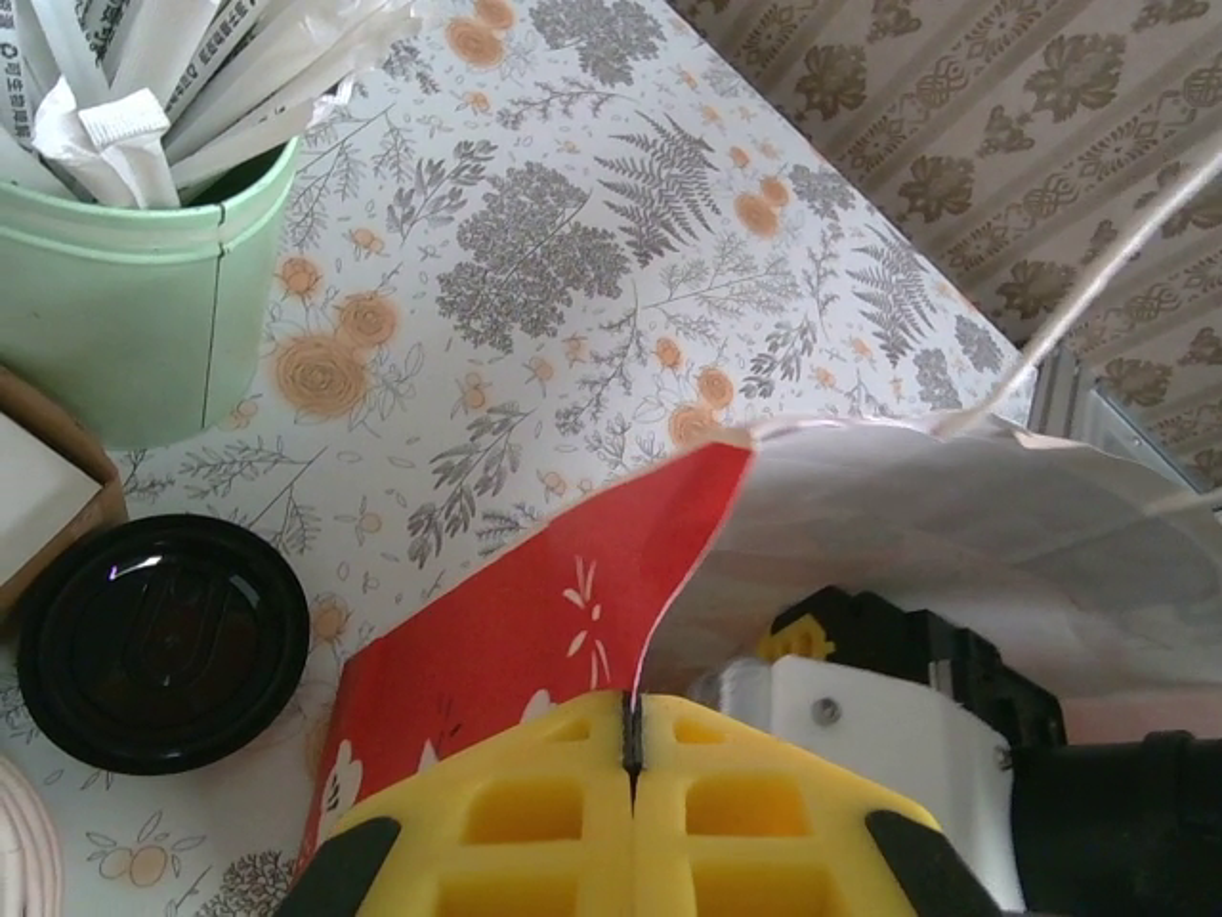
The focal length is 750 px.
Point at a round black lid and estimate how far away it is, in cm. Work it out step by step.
Position in the image: (163, 650)
Edge pixels: (164, 516), (164, 772)
Size in pixels = 772 - 516 = 256 px
Physical size ≈ 8.9 cm
Depth = focal length × physical size / size in pixels = 750 × 8.9 / 256 = 26.1 cm
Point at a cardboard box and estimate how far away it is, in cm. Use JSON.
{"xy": [23, 402], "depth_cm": 25.3}
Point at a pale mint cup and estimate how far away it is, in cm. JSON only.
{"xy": [134, 310], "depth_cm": 22.7}
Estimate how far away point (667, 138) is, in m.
0.564
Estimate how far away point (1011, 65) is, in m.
0.605
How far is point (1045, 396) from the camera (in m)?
0.691
